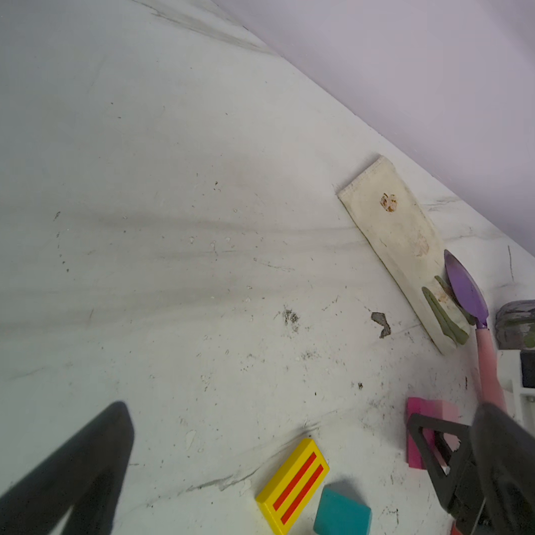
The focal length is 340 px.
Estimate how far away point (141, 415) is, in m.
0.234
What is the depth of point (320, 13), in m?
0.426
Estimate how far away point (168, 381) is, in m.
0.250
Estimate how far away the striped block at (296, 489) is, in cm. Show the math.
Actual size ≈ 3.3 cm
Opposite edges: (276, 473), (309, 499)
Size in pixels = √((309 − 276)² + (499 − 473)²) = 42 px
Depth = focal length × actual size ÷ size in pixels = 340 × 3.3 ÷ 42 = 26.7 cm
